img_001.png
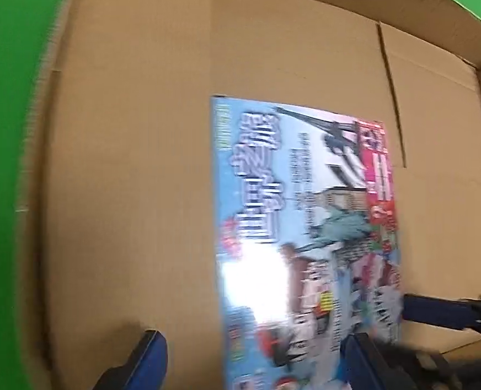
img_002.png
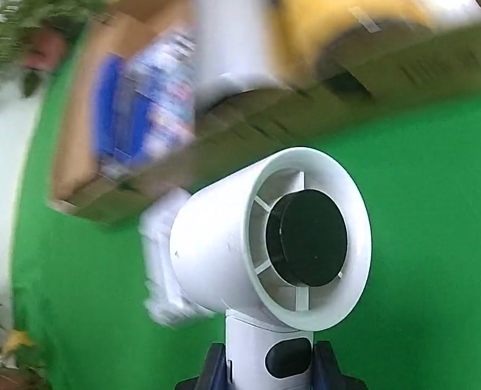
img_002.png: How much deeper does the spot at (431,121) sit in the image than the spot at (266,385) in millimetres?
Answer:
Looks like 78 millimeters.
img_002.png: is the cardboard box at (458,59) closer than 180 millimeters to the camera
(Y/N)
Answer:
Y
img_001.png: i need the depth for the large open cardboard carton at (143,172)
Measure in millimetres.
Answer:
It's 152 millimeters away.
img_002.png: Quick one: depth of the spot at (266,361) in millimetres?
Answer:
The camera is 89 millimeters from the spot at (266,361).
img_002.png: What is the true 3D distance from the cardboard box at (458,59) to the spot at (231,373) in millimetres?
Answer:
It's about 170 millimeters.
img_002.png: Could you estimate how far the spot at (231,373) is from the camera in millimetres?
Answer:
Its depth is about 94 millimeters.
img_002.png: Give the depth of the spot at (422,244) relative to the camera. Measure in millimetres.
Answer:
Close to 154 millimeters.
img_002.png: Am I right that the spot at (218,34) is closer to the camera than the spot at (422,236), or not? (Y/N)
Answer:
N
